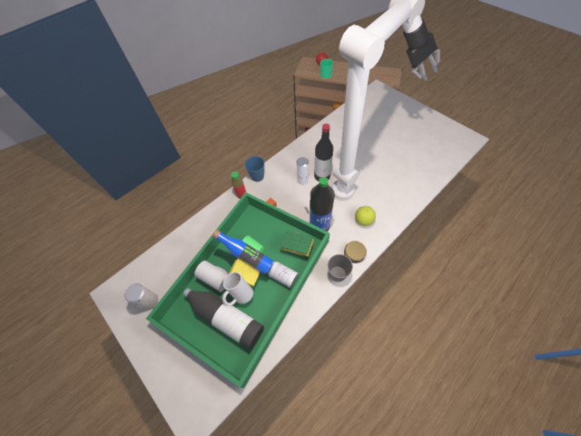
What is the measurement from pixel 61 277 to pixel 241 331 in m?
1.916

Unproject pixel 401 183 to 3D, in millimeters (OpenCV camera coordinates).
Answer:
(502, -154, 1320)

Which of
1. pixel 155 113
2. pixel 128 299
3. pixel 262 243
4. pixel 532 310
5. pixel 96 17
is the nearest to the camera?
pixel 128 299

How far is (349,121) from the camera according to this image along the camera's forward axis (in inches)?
36.00

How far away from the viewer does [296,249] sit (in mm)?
1106

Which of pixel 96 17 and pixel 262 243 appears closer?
pixel 262 243

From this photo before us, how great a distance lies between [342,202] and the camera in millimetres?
1286

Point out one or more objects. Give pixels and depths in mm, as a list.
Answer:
- can (141, 296): 993 mm
- bottle (323, 154): 1184 mm

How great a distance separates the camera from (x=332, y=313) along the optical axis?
191.5cm

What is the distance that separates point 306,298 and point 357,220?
37.4 cm

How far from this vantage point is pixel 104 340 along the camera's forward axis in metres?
1.897

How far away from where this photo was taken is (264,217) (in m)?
1.261

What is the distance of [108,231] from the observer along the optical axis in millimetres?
2305

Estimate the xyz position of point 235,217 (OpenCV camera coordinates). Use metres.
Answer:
(-0.232, -0.002, 1.235)

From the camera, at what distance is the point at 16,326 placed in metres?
1.966

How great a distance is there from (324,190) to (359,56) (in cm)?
40.7

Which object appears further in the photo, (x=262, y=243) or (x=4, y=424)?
(x=4, y=424)

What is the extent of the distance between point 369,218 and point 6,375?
2387 mm
